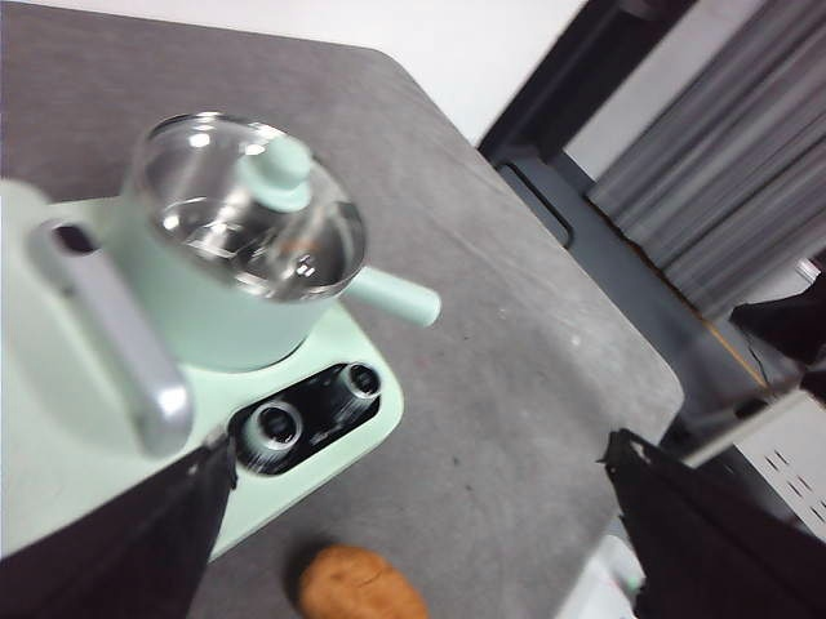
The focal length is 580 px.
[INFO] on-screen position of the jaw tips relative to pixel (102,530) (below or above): Above.
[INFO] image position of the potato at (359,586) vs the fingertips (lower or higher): Lower.
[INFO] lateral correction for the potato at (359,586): Left.
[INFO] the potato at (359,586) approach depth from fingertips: 0.198 m.
